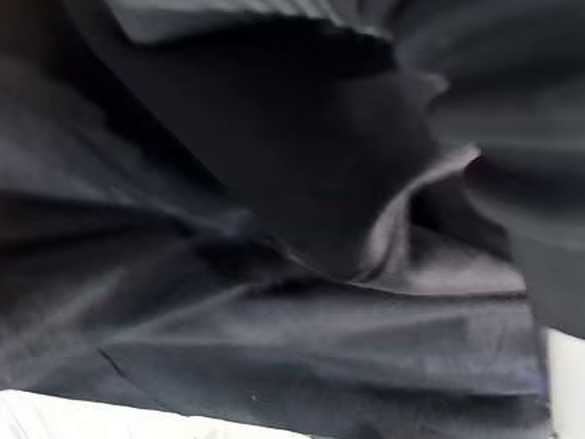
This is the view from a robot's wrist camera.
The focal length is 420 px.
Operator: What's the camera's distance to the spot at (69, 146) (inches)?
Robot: Approximately 7 inches.
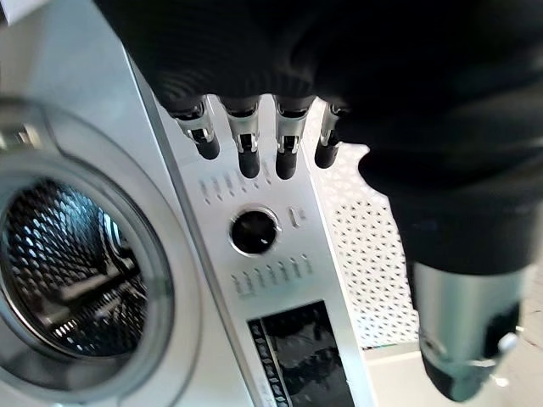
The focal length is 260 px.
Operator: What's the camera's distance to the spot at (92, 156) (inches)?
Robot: Approximately 11 inches.
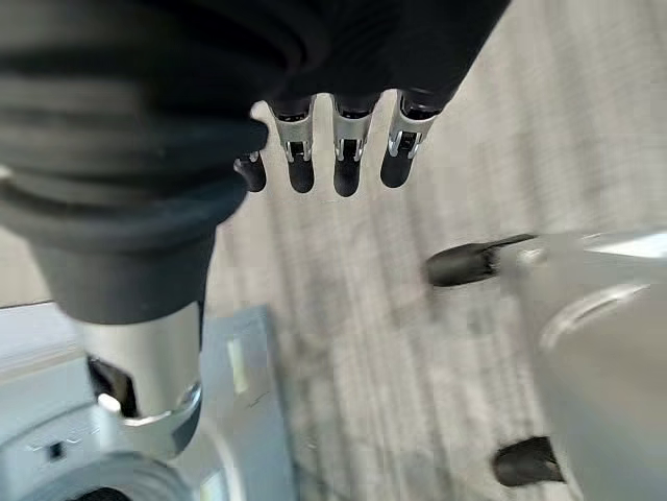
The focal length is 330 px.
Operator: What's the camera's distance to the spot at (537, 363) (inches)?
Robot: Approximately 7 inches.
